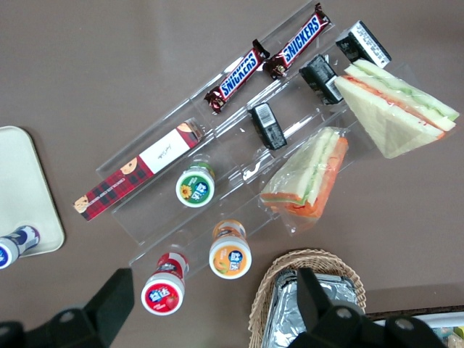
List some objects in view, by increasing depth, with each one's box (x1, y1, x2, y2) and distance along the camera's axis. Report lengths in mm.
1. wrapped sandwich: [260, 127, 348, 222]; 323 mm
2. wrapped sandwich: [335, 59, 459, 158]; 325 mm
3. white bottle with orange lid: [209, 220, 252, 279]; 355 mm
4. white bottle with red lid: [141, 252, 188, 316]; 360 mm
5. chocolate bar: [336, 20, 392, 68]; 393 mm
6. chocolate bar: [299, 54, 343, 105]; 399 mm
7. white bottle with green lid: [175, 161, 215, 207]; 399 mm
8. chocolate bar: [249, 103, 287, 150]; 416 mm
9. chocolate bar: [74, 118, 204, 220]; 451 mm
10. chocolate bar: [263, 3, 331, 80]; 491 mm
11. chocolate bar: [204, 40, 270, 114]; 494 mm
12. white bottle with blue lid: [0, 225, 40, 269]; 516 mm
13. silver foil package: [262, 270, 357, 348]; 536 mm
14. white tray: [0, 126, 65, 256]; 569 mm
15. wicker basket: [248, 249, 366, 348]; 571 mm
16. clear plastic tray: [97, 1, 374, 279]; 572 mm

